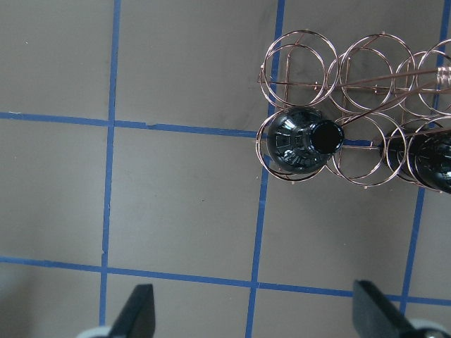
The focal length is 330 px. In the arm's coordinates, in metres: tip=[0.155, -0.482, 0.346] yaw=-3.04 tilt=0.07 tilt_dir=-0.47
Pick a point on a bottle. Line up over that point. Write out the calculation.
Bottle: at (303, 140)
Spot straight below the gripper: (248, 193)
Offset right in the image ≈ 0.045 m
Offset up in the image ≈ 0.075 m
Image right, in the arm's axes = (cos(yaw), sin(yaw)) = (cos(-3.04), sin(-3.04)) = (-0.995, -0.101)
Image up, in the arm's axes = (-sin(yaw), cos(yaw)) = (0.101, -0.995)
Move = offset right * image right + offset up * image up = 0.045 * (-0.995, -0.101) + 0.075 * (0.101, -0.995) = (-0.037, -0.079) m
Target = tip + move = (0.155, -0.482) + (-0.037, -0.079) = (0.118, -0.561) m
Distance to move = sqrt((-0.037)^2 + (-0.079)^2) = 0.087 m
Lined up already (within 0.02 m)? 0.087 >= 0.02, so no
